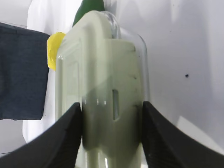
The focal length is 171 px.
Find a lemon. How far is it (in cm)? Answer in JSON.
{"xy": [52, 48], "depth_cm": 28.2}
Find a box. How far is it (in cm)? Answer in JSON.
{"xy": [105, 63], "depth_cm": 9.7}
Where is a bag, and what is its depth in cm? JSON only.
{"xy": [21, 69], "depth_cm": 36.8}
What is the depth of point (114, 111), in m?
0.095
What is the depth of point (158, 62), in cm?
14.1
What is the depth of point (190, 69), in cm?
11.7
